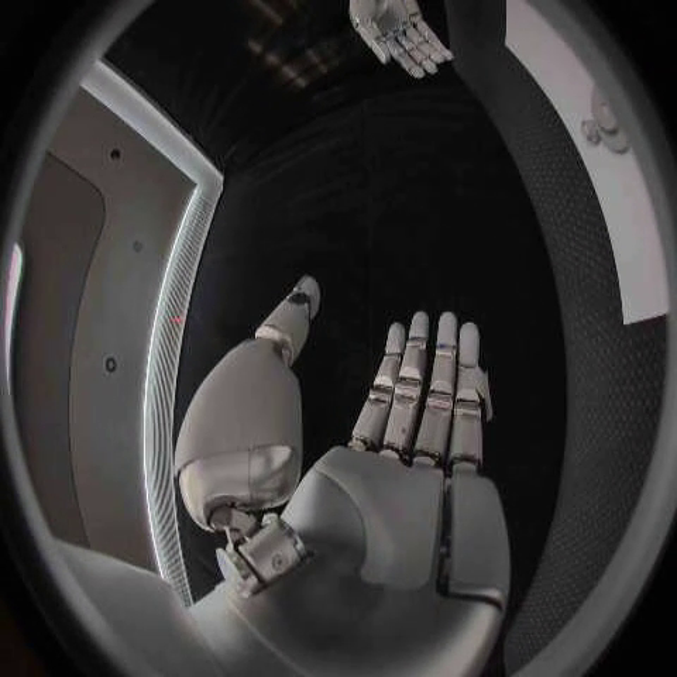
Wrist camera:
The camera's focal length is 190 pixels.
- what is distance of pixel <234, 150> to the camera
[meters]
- About 1.44 m
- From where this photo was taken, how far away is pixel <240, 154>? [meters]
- About 1.47 m
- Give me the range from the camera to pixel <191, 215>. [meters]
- About 1.34 m
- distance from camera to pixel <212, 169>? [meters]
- About 1.45 m
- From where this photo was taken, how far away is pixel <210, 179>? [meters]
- About 1.48 m
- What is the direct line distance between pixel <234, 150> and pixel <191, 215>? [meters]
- About 0.70 m
